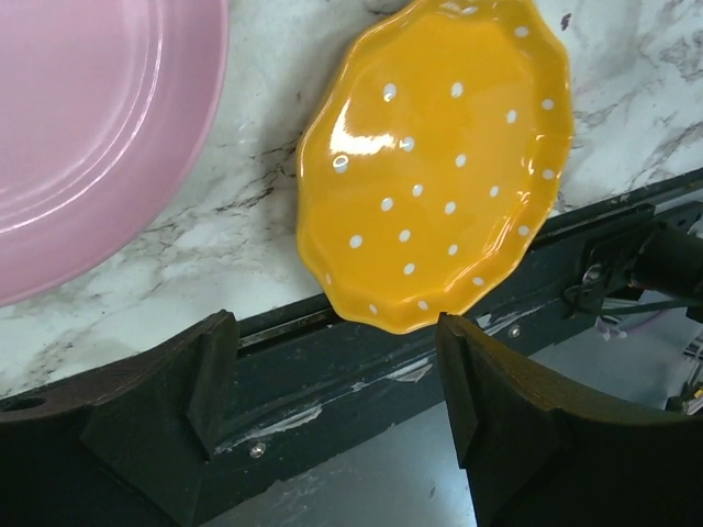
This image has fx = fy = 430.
**Whether the orange dotted plate at (433, 150) is to the gripper's right. Write 1 for yes and 0 for no.**
1

**Looking at the image, does the pink plate at (111, 82) sit to the right of the end effector? Write 1 for yes and 0 for no.**
0

**How far must the end effector move forward until its tips are level with the pink plate at (111, 82)?**
Approximately 0.07 m.

**Robot self-check: advance 0.08 m in gripper direction; still short of the orange dotted plate at (433, 150)? Write 1 for yes and 0 for no.**
1

